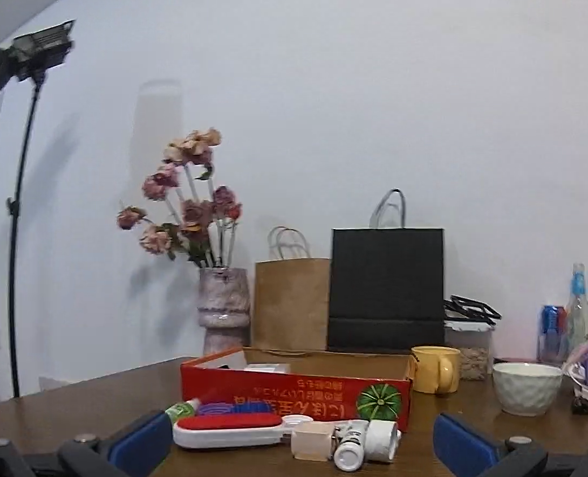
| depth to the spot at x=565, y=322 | 75.6 centimeters |
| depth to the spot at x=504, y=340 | 84.3 centimeters |
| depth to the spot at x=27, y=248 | 143.0 centimeters |
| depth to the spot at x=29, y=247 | 142.3 centimeters |
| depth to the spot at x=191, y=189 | 115.7 centimeters |
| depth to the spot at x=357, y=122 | 103.5 centimeters |
